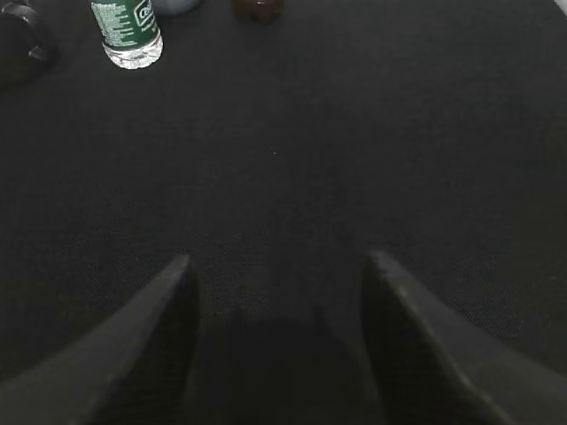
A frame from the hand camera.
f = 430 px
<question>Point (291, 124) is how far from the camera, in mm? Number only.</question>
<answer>348</answer>
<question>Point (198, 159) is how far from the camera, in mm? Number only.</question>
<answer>331</answer>
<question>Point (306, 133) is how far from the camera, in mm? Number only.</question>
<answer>341</answer>
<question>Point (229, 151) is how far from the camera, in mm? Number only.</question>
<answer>334</answer>
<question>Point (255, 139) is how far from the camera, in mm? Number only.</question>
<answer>340</answer>
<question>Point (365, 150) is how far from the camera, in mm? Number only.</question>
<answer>327</answer>
